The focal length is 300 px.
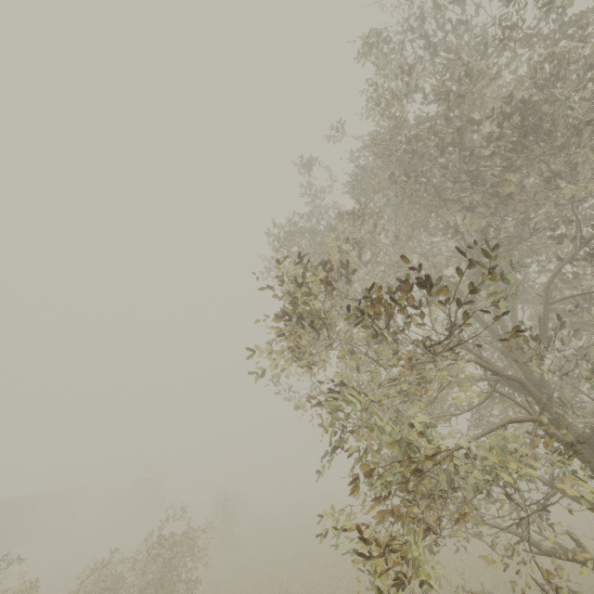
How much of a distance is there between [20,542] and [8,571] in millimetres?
2486

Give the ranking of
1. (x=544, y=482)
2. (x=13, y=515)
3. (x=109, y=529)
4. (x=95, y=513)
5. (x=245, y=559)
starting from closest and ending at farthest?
(x=544, y=482)
(x=245, y=559)
(x=13, y=515)
(x=109, y=529)
(x=95, y=513)

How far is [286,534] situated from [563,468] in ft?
93.6

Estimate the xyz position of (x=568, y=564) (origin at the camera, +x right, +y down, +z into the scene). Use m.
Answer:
(11.76, 11.60, 12.87)

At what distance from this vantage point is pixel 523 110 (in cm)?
470

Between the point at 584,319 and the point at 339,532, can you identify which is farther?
the point at 584,319

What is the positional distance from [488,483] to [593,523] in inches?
932

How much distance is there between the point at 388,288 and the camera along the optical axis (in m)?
3.13

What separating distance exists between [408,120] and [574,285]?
6202 millimetres

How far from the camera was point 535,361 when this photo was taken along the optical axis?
495 cm

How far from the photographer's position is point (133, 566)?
11.4 metres

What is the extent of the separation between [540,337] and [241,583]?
64.5ft

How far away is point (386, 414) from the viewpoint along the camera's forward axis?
11.9 ft

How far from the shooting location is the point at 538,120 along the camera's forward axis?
476 cm

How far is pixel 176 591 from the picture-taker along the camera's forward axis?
10.0 metres

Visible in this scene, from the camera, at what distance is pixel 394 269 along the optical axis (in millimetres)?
6871

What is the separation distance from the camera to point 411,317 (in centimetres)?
354

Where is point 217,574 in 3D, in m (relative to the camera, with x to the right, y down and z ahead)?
(-4.86, 17.02, 18.19)

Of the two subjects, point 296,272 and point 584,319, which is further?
point 584,319

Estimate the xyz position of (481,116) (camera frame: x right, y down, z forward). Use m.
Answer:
(4.42, -4.33, 7.12)

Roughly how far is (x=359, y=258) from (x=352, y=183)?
3.26m

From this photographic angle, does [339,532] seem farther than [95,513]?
No

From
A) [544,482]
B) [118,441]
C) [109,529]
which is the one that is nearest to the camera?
[544,482]
